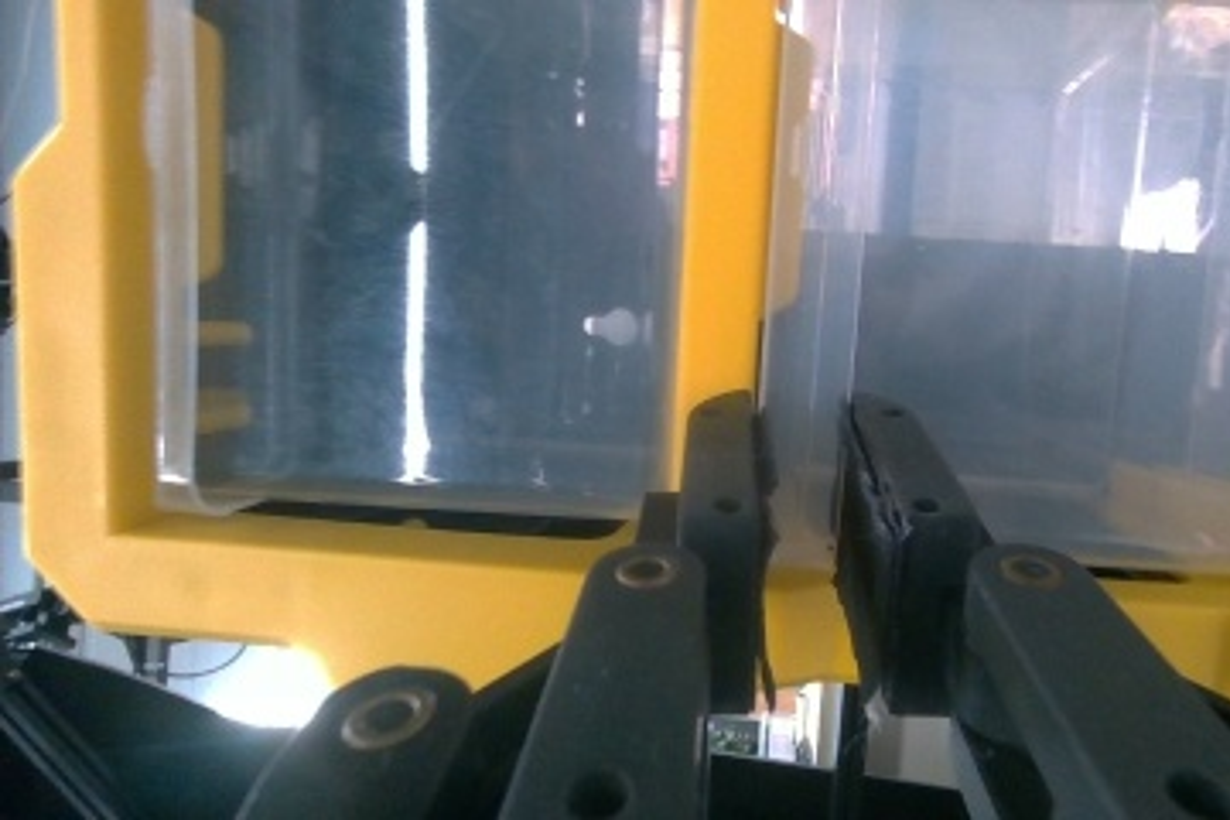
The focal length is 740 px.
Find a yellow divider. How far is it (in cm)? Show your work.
Location: (726, 220)
Endpoints: (683, 242), (765, 246)
Size in pixels = sqrt((765 - 683)^2 + (246 - 242)^2) = 82 px
Real size: about 1.0 cm
Depth = focal length * real size / size in pixels = 740 * 1.0 / 82 = 9.0 cm
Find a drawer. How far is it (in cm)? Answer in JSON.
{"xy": [1043, 309], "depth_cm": 9.5}
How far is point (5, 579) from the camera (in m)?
1.556
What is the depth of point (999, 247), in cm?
9.5
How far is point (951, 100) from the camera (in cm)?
9.4
